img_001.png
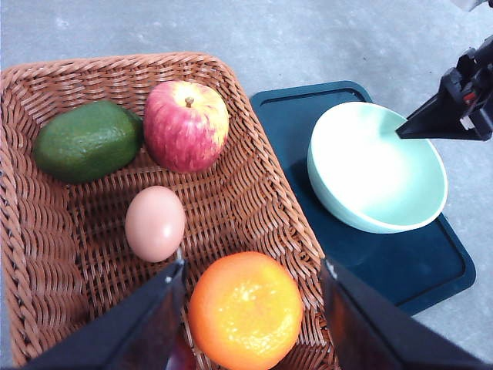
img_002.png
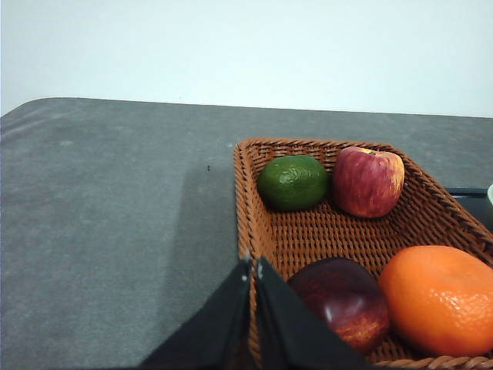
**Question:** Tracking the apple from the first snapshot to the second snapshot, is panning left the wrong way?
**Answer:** yes

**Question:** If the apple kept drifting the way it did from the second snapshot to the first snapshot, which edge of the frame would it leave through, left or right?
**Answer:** left

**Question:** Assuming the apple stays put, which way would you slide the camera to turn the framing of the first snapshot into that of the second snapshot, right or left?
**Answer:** left

